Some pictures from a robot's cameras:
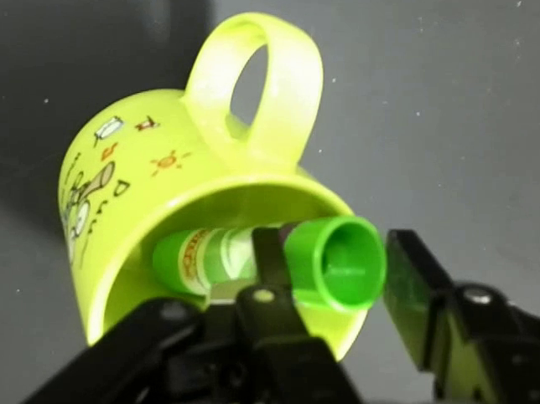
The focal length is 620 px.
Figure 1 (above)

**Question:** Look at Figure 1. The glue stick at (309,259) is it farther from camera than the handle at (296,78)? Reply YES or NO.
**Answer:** NO

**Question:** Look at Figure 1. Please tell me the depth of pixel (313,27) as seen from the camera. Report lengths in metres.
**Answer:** 0.253 m

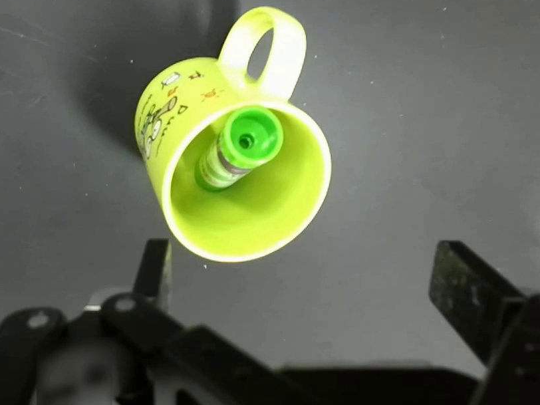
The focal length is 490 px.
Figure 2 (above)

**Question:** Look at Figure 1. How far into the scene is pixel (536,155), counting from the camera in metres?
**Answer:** 0.334 m

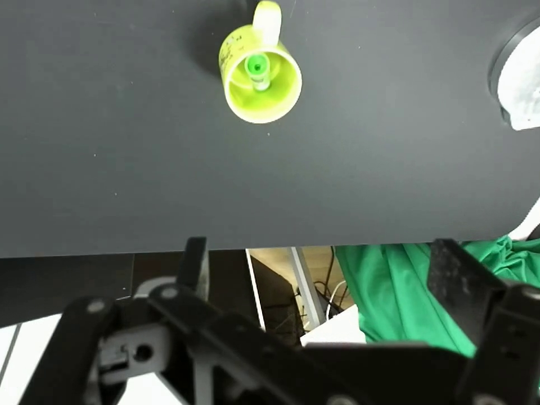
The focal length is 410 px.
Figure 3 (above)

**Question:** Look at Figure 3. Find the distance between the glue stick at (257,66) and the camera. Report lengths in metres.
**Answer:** 0.445 m

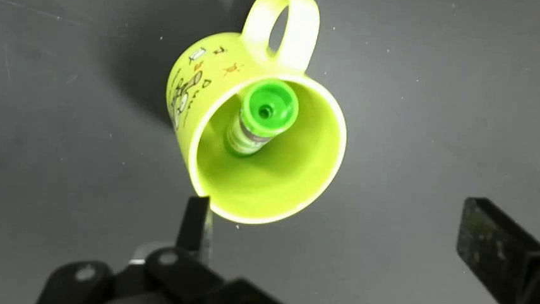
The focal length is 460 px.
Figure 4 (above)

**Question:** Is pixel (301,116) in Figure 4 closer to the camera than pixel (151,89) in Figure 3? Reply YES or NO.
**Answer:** YES

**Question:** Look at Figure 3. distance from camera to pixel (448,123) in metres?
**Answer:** 0.654 m

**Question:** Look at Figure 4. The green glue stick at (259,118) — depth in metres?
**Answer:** 0.231 m

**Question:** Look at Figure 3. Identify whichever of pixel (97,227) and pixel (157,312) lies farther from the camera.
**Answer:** pixel (97,227)

